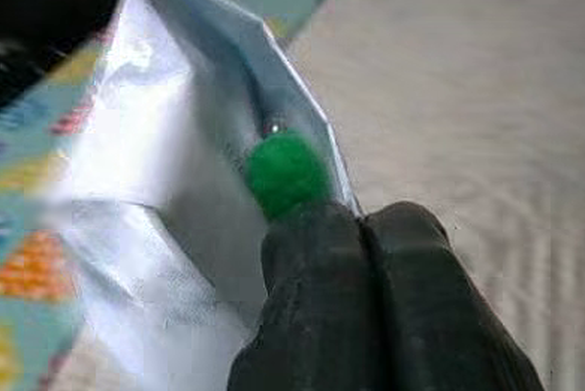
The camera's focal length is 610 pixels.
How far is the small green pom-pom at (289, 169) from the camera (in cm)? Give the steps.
Actual size ≈ 1.5 cm
Endpoints: (248, 187), (319, 158)
Size in pixels = √((319 - 248)² + (187 - 158)²) = 77 px
Distance from the camera = focal length · actual size / size in pixels = 610 · 1.5 / 77 = 11.9 cm
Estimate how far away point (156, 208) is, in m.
0.10
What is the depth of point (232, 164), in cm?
11.7
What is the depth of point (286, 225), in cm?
9.8
